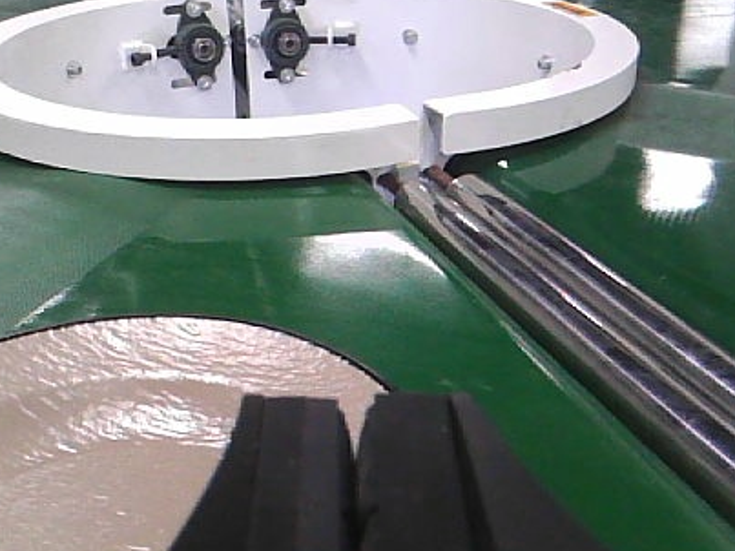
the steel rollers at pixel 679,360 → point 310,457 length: 14 inches.
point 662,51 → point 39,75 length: 26 inches.
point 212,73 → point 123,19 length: 5 inches.
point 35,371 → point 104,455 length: 2 inches.
